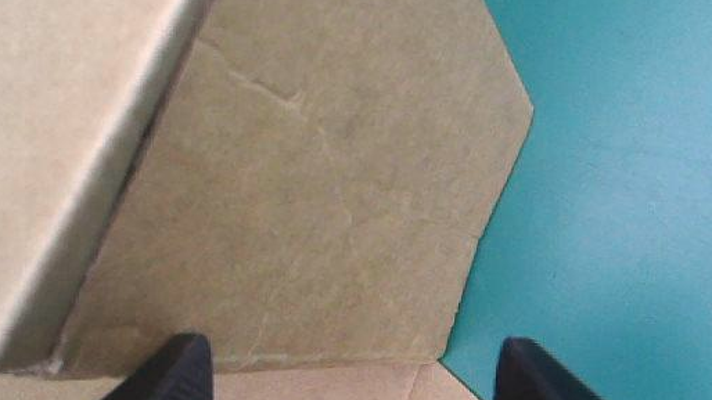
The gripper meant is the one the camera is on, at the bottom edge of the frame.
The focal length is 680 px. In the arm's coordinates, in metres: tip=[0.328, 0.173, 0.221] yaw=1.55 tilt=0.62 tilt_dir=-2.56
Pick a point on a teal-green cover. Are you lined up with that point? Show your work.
Teal-green cover: at (633, 249)
Where the gripper would land if lowered vertically: (490, 342)
Gap right in the image ≈ 0.049 m
Gap up in the image ≈ 0.034 m
Image right, in the arm's axes = (cos(yaw), sin(yaw)) = (cos(1.55), sin(1.55)) = (0.021, 1.000)
Image up, in the arm's axes = (-sin(yaw), cos(yaw)) = (-1.000, 0.021)
Move = gap right × image right + gap up × image up = 0.049 × (0.021, 1.000) + 0.034 × (-1.000, 0.021) = (-0.033, 0.050) m
Target = tip + move = (0.328, 0.173) + (-0.033, 0.050) = (0.295, 0.223) m
Length of the move = √((-0.033)² + 0.050²) = 0.060 m
Lined up (within 0.02 m)? 0.060 ≥ 0.02, so no
